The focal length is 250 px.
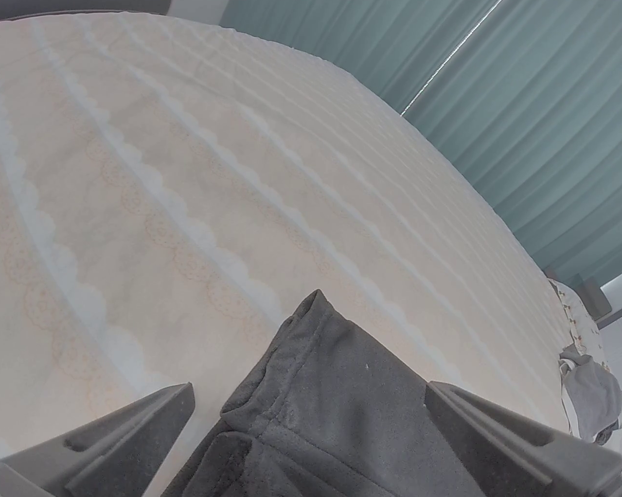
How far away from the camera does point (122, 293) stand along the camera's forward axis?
0.11 m

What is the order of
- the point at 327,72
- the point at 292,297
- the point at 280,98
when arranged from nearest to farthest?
1. the point at 292,297
2. the point at 280,98
3. the point at 327,72

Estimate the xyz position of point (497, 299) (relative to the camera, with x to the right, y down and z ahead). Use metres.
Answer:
(0.323, 0.084, 0.369)

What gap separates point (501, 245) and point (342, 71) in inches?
39.86

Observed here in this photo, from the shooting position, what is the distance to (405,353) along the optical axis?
18.2 centimetres

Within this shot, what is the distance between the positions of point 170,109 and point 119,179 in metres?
0.11

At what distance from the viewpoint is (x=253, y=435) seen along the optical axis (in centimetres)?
8.9

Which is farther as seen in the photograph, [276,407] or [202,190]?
[202,190]

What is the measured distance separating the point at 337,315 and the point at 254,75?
42.4 cm

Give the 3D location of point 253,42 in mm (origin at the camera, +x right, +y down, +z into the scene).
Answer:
(-152, -557, 563)

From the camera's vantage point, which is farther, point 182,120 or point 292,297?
point 182,120

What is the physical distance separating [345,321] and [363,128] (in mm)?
474

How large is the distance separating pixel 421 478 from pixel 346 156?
14.21 inches

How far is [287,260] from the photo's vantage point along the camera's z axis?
6.96 inches

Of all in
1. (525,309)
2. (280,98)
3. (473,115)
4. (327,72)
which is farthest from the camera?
(473,115)

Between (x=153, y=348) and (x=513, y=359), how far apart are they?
0.42m

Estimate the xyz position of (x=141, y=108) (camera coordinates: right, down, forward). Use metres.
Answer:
(-0.154, -0.132, 0.188)

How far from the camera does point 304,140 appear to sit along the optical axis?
307 mm

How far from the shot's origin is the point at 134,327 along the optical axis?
10.0 cm

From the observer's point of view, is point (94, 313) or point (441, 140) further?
point (441, 140)

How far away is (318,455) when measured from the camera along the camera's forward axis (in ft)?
0.31

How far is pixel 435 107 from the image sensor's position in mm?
1264

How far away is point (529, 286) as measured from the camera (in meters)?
0.62
